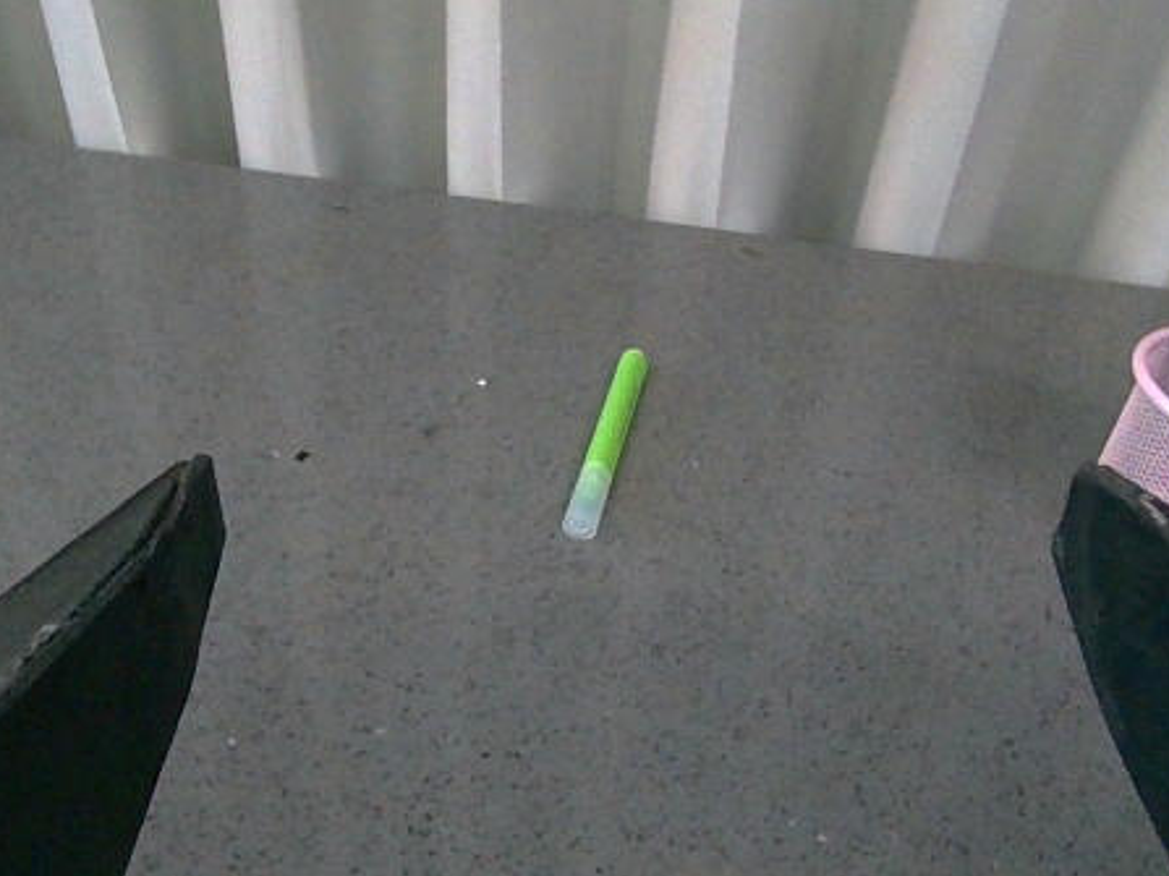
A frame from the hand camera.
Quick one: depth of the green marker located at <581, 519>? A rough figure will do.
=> About 457 mm.
